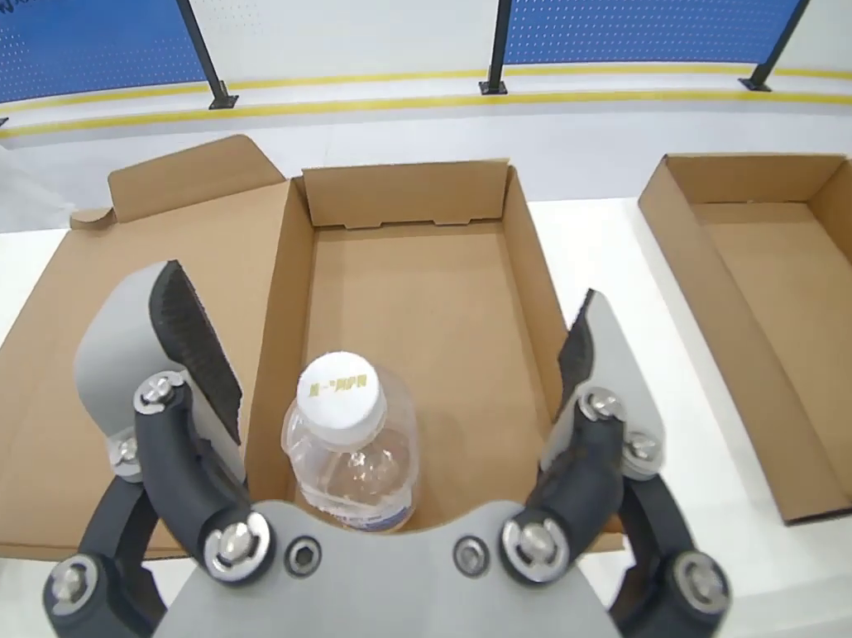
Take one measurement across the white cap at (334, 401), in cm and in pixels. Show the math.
Real size ≈ 3.1 cm
Endpoints: (299, 412), (380, 388)
Apparent size = √((380 − 299)² + (412 − 388)²) = 84 px
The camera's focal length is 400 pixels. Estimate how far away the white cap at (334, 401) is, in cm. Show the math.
Depth = focal length × real size / apparent size = 400 × 3.1 / 84 = 14.8 cm
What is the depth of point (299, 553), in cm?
6.1
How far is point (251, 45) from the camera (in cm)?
199.6
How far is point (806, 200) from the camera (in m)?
0.421
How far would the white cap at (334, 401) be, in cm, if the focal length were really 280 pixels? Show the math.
Depth = focal length × real size / apparent size = 280 × 3.1 / 84 = 10.3 cm
